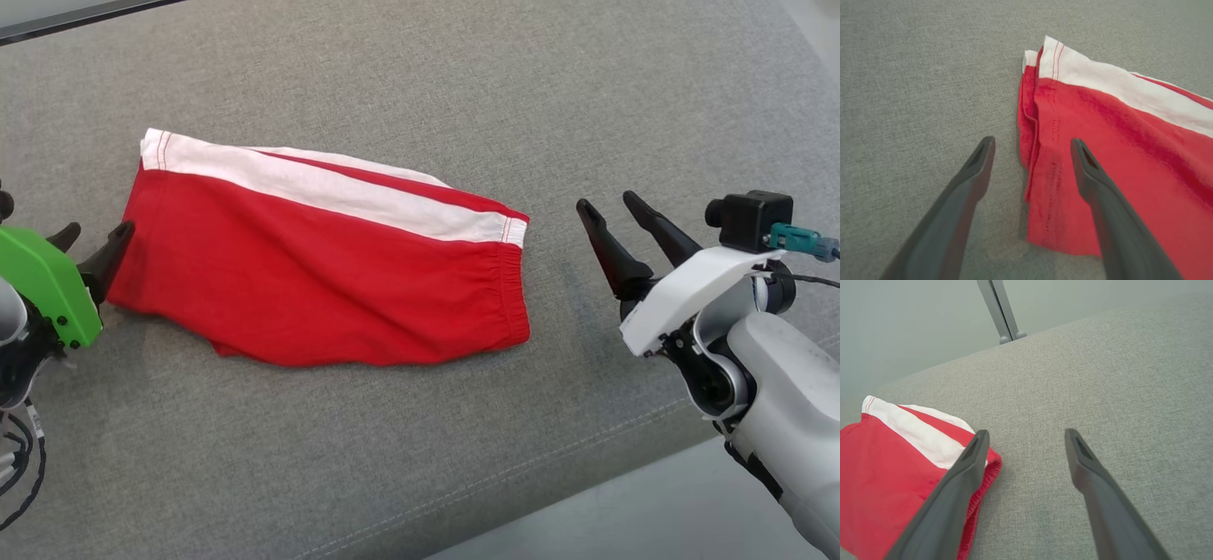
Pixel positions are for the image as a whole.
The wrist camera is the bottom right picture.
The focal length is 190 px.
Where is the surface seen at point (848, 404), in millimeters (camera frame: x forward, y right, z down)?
(433, -430, -37)

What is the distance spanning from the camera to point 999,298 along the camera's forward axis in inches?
24.55

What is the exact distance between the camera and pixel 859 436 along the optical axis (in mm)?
299

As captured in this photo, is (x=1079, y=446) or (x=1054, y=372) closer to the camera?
(x=1079, y=446)

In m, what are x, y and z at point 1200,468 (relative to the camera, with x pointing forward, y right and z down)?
(0.151, 0.137, 0.038)

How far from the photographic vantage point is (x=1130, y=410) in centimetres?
19.8

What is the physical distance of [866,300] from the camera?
60.0cm

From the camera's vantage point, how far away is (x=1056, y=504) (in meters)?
0.163

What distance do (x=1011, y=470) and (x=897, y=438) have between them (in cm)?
17.5

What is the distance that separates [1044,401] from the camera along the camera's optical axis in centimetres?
23.6

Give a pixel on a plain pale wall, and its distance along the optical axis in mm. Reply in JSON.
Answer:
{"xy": [888, 318], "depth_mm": 650}

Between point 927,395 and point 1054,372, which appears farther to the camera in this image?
point 927,395

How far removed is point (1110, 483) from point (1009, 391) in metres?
0.210

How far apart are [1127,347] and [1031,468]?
0.211 m

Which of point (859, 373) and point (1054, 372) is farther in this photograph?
point (859, 373)

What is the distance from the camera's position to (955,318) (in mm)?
665

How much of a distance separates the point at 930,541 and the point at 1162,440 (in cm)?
18.9

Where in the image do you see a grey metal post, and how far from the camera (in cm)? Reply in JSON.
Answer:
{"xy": [998, 311], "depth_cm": 65.6}

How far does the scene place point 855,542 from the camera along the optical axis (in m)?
0.179
